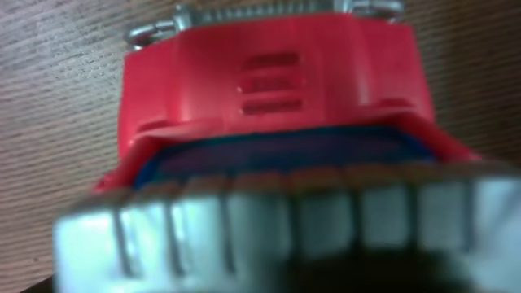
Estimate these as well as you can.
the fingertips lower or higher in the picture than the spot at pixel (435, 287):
higher
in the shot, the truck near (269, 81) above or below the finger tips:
above
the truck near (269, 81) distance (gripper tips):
0.068 meters
